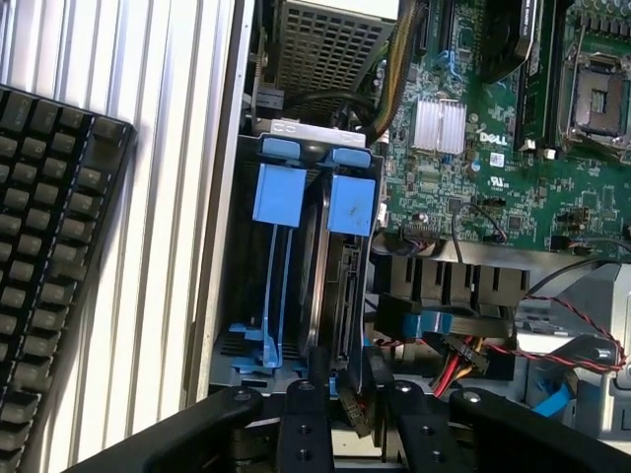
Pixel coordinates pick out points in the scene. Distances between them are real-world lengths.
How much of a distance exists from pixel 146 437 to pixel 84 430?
29.7 centimetres

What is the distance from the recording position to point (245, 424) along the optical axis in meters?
0.10

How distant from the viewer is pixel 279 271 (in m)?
0.21

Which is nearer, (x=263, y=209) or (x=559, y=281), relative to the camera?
(x=263, y=209)

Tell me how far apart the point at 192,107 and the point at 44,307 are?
19.2cm

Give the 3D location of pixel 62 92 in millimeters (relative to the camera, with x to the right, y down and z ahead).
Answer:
(-206, -122, 313)

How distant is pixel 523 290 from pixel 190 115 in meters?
0.29

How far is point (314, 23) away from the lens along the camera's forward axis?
7.20 inches

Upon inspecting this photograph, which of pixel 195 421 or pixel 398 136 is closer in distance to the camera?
pixel 195 421

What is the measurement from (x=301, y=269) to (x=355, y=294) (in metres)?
0.03

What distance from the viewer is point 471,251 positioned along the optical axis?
346 millimetres

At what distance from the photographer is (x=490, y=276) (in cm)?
25.7

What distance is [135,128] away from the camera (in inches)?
12.65

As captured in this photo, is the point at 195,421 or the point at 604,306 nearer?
the point at 195,421

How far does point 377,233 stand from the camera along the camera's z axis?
0.33 m

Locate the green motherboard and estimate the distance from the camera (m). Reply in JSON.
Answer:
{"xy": [472, 187], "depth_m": 0.338}

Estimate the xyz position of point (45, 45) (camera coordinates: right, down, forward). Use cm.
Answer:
(-21.9, -15.9, 31.3)

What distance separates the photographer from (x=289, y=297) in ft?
0.72
